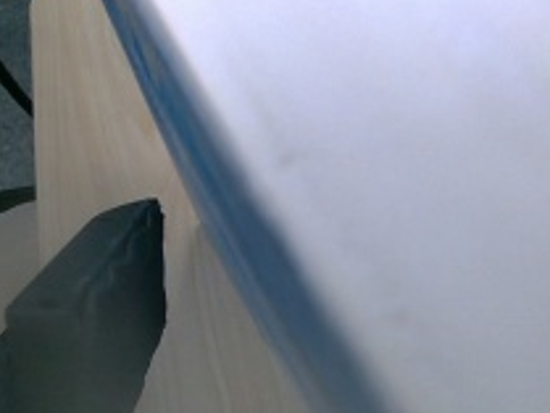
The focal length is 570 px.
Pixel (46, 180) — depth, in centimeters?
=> It's 34.3 centimeters away.
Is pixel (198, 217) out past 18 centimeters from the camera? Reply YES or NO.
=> YES.
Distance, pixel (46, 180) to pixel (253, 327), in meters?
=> Roughly 0.158 meters.
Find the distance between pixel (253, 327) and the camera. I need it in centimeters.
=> About 28.1 centimeters.
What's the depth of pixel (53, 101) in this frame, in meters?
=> The camera is 0.373 meters from pixel (53, 101).
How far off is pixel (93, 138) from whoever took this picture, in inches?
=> 13.9 inches from the camera.
